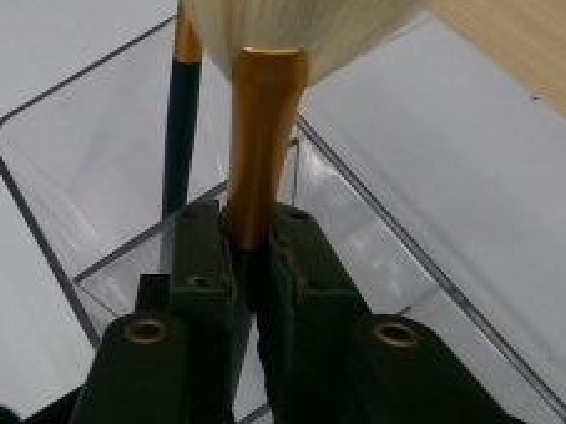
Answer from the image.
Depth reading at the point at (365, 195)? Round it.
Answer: 11 centimetres
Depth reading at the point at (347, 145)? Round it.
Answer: 23 centimetres
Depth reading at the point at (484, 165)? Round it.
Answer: 23 centimetres
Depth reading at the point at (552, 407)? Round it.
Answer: 19 centimetres
